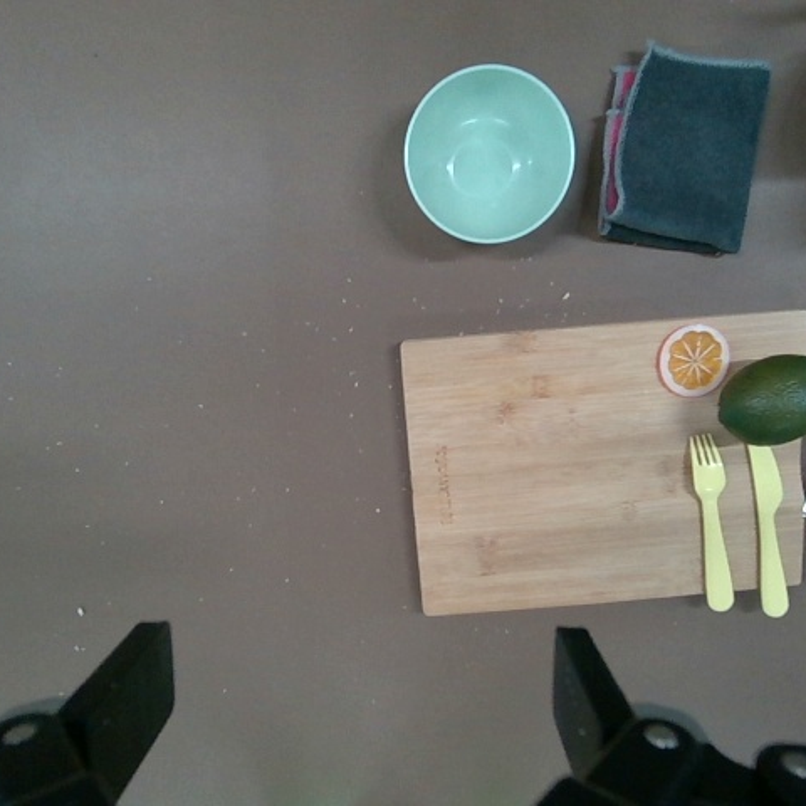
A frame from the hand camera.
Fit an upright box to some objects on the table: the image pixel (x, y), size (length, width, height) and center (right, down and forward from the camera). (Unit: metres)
1. dark teal cloth: [684, 165], [0.141, 0.109, 0.037], [0.213, -0.189, 0.485] m
2. mint green bowl: [491, 150], [0.118, 0.116, 0.049], [0.062, -0.180, 0.483] m

